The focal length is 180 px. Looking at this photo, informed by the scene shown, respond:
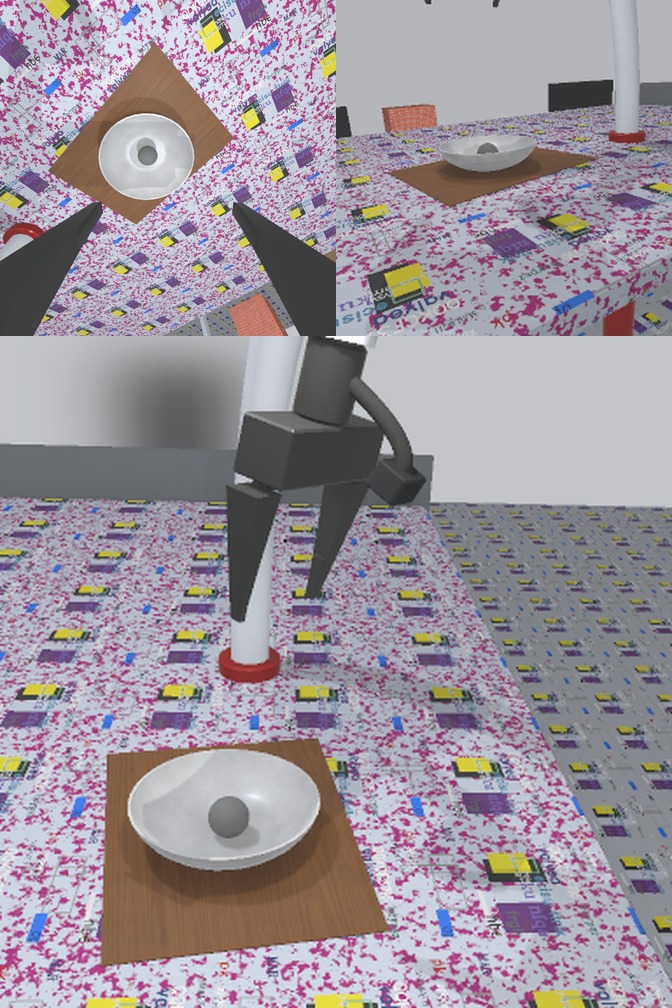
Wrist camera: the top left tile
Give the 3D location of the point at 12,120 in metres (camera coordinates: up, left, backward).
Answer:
(0.091, 0.301, -0.358)

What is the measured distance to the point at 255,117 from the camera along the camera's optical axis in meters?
0.41

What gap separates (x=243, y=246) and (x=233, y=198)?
8.70 inches

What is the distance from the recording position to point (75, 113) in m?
0.37

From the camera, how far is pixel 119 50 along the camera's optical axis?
0.33m

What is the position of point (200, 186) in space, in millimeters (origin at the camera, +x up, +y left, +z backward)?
(-49, -88, -484)

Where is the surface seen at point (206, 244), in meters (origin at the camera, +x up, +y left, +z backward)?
(-0.246, -0.128, -0.593)

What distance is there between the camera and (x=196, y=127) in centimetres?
40.7

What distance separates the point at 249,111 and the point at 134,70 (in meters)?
0.26

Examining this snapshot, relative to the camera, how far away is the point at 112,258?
0.57 m

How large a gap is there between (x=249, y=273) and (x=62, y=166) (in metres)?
0.74

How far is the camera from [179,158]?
420 mm

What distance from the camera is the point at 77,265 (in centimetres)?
56.6

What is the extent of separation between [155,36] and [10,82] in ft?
0.89

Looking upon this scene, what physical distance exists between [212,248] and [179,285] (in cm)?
21.4

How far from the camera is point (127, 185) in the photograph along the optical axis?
0.42m

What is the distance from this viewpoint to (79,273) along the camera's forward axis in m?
0.58
